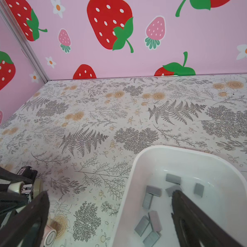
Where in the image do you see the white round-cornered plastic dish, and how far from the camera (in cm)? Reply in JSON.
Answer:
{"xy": [126, 192], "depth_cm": 22.7}

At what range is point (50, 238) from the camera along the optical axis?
0.812 feet

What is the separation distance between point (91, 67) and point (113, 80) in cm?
15.0

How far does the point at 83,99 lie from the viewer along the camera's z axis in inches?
22.08

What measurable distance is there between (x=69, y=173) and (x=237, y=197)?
329 mm

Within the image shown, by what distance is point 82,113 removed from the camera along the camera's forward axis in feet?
1.64

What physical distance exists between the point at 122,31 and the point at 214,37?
12.02 inches

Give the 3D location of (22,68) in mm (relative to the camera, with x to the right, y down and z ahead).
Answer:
(-542, -276, 686)

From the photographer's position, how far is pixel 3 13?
0.57 meters

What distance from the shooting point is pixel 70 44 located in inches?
24.34

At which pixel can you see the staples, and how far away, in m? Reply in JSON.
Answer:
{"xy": [153, 191], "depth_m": 0.279}

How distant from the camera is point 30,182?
20.4 centimetres

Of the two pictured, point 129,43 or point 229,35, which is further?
point 129,43

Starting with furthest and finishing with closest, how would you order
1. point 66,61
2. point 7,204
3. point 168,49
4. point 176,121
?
point 66,61 → point 168,49 → point 176,121 → point 7,204

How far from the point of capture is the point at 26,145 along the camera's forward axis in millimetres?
448

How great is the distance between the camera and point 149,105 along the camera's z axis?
0.46 metres

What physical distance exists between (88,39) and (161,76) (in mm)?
342

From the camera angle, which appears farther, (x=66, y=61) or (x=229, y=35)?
(x=66, y=61)

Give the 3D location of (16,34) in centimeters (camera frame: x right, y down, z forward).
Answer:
(-53.2, -41.1, 62.7)
